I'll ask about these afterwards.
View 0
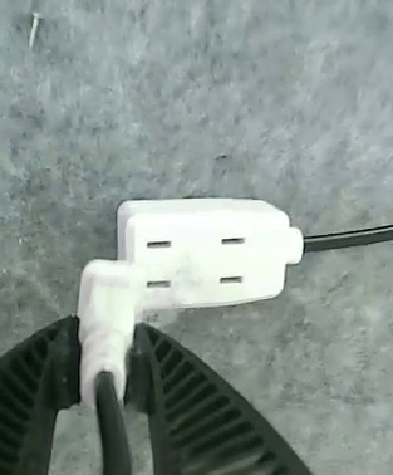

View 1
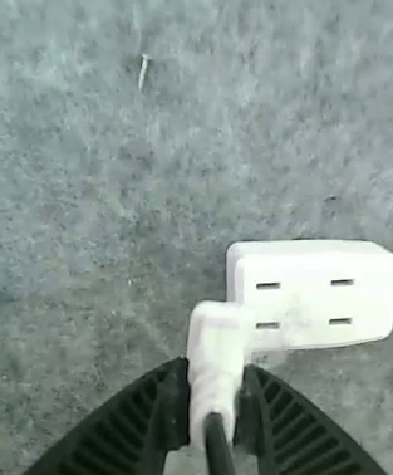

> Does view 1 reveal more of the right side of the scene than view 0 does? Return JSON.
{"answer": "no"}
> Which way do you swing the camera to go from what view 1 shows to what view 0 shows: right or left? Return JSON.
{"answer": "right"}
